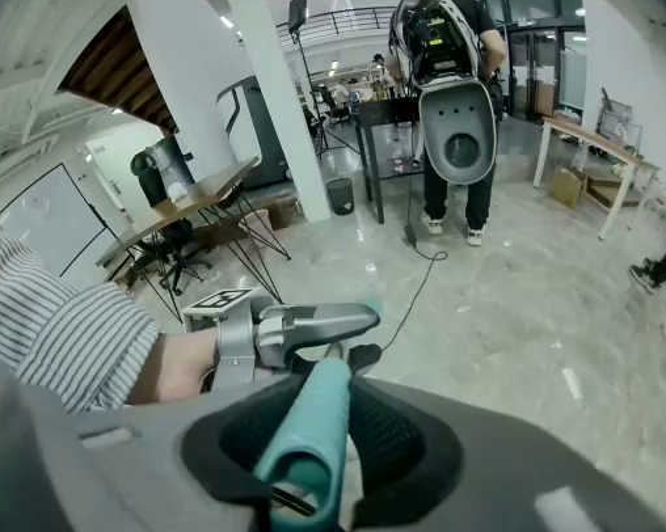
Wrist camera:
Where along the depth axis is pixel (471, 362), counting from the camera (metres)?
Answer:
0.683
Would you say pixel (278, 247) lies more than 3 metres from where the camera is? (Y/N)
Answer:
N.
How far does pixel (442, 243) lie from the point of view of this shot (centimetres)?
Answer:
122.4
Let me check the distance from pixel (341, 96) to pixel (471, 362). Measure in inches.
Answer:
239.2
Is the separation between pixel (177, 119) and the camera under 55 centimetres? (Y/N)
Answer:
N.
